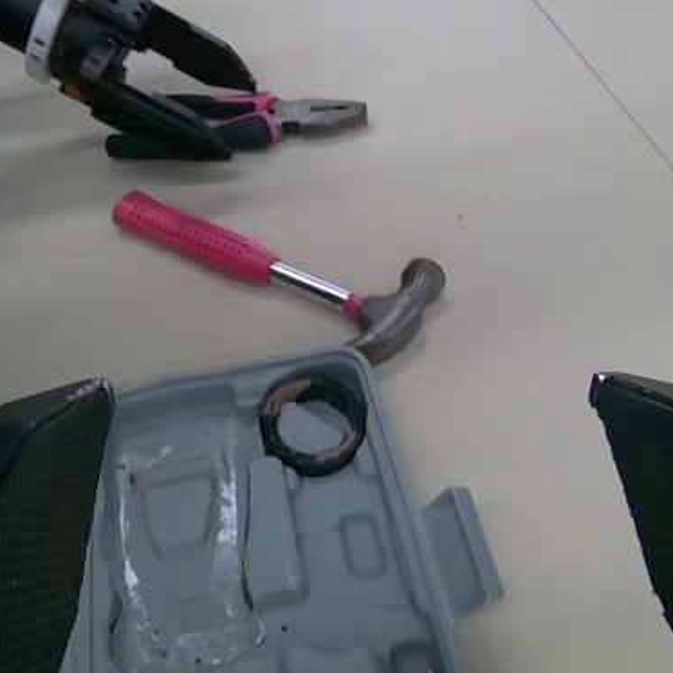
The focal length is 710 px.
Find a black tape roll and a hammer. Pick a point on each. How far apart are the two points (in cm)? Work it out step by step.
Black tape roll: pixel (300, 388), depth ~ 29.8 cm
Hammer: pixel (387, 320), depth ~ 31.7 cm
Gap in the image plane ~ 4.9 cm
Depth gap = 31.7 - 29.8 = 1.9 cm
Distance = sqrt(gap in the image plane**2 + depth gap**2) = sqrt(4.9**2 + 1.9**2) = 5.3 cm
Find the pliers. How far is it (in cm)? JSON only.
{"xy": [255, 121], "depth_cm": 41.5}
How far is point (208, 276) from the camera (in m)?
0.36
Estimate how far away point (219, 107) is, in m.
0.43
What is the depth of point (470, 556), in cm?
23.1
